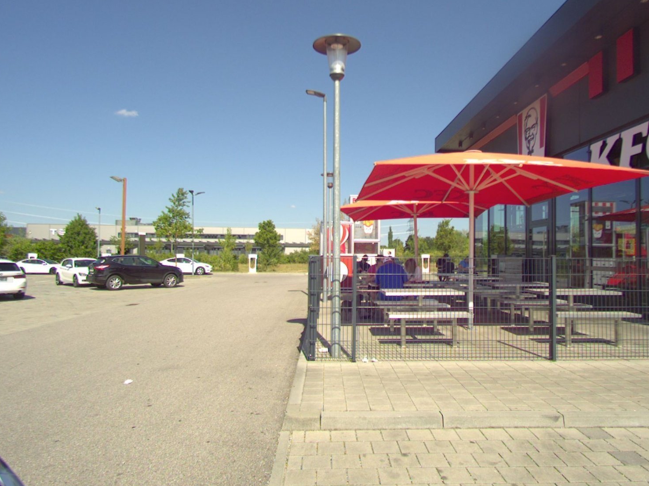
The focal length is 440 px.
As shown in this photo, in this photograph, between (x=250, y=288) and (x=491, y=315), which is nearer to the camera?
(x=491, y=315)

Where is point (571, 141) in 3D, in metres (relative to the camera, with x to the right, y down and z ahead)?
(6.55, -2.63, 11.46)

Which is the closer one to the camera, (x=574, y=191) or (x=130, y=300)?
(x=574, y=191)

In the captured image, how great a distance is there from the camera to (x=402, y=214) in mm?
13899

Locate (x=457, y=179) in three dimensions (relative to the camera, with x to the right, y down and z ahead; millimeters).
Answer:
(2675, -1244, 8777)

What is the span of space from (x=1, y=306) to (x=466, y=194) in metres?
14.7

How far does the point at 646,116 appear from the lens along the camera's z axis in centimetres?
890

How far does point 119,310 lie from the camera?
13044 millimetres

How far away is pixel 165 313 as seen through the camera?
38.3 ft

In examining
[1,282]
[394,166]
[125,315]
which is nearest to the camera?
[394,166]

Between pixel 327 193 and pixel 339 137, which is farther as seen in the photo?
pixel 327 193

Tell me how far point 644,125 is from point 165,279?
64.7ft

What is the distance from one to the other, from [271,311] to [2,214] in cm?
2905

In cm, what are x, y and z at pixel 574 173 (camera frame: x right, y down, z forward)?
(416, -113, 722)

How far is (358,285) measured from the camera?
5.35 meters

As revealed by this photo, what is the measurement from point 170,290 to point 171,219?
1069 centimetres

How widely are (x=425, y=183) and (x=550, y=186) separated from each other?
232 cm

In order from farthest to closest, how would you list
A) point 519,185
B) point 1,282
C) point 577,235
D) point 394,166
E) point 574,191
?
point 577,235
point 1,282
point 519,185
point 574,191
point 394,166

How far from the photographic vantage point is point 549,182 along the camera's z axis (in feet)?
26.6

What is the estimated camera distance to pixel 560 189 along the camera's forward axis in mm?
8206

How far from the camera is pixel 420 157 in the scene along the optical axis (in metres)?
6.29

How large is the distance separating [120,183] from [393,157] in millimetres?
23557

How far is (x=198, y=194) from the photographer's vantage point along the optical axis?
32.2 meters
